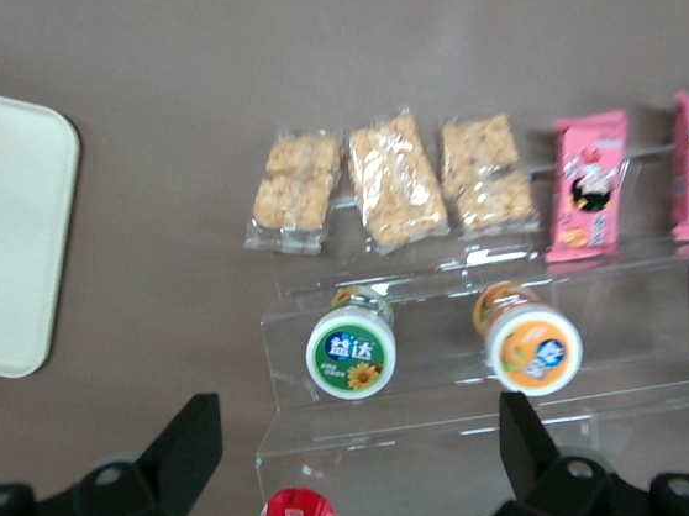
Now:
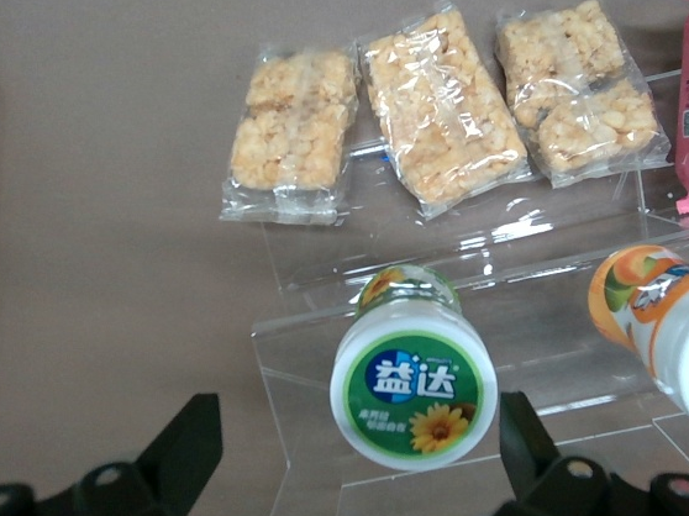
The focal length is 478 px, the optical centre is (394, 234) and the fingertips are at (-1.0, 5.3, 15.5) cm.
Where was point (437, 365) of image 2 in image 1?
[363, 342]
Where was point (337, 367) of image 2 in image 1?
[310, 340]
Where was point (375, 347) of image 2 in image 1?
[331, 330]
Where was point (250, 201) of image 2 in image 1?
[264, 236]
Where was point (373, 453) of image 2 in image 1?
[326, 387]
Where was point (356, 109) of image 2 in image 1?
[339, 176]
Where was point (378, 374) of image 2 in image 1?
[331, 345]
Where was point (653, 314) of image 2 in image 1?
[491, 323]
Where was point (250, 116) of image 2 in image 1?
[268, 178]
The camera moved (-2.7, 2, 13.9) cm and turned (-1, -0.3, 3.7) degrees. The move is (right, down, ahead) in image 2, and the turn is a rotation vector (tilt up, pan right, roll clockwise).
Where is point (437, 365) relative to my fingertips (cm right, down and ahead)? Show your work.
In image 1: (363, 342)
Lens distortion: small
Corrected for the turn = (363, 342) rotated by (1, 0.3, -3.7) degrees = (372, 335)
Shift in x = 372 - 437 = -65 px
Pixels from centre = 372 - 394 = -22 px
Depth = (focal length × move right - pixels from centre × move ahead) / shift = (478 × (-2.7) - (-22) × 13.9) / (-65) = (-1290.6 - (-305.8)) / (-65) = -984.8 / (-65) = 15.2 cm
Right of the camera = (x - centre x) × depth / focal length = (437 - 394) × 15.2 / 478 = 1.4 cm
Down from the camera = (y - centre y) × depth / focal length = (365 - 234) × 15.2 / 478 = 4.2 cm
Offset = (right, down, depth) - fingertips = (1.4, 4.2, 15.2) - (-1.0, 5.3, 15.5) = (2.4, -1.1, -0.3) cm
Between the fingers? maybe
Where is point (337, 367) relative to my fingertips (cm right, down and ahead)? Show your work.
In image 1: (310, 340)
Lens distortion: small
Corrected for the turn = (310, 340) rotated by (1, 0.3, -3.7) degrees = (320, 336)
Shift in y = 336 - 367 = -31 px
Pixels from centre = 336 - 234 = 102 px
Depth = (focal length × move down - pixels from centre × move ahead) / shift = (478 × 2 - 102 × 13.9) / (-31) = (956 - 1417.8) / (-31) = -461.8 / (-31) = 14.9 cm
Right of the camera = (x - centre x) × depth / focal length = (337 - 394) × 14.9 / 478 = -1.8 cm
Down from the camera = (y - centre y) × depth / focal length = (367 - 234) × 14.9 / 478 = 4.1 cm
Offset = (right, down, depth) - fingertips = (-1.8, 4.1, 14.9) - (-1.0, 5.3, 15.5) = (-0.8, -1.2, -0.6) cm
Between the fingers? maybe
